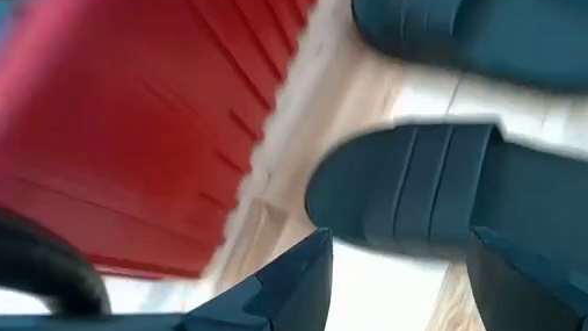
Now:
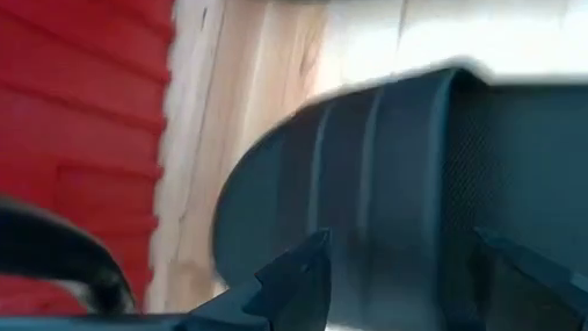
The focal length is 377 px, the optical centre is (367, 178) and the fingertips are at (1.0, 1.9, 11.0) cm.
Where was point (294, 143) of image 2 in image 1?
[380, 146]
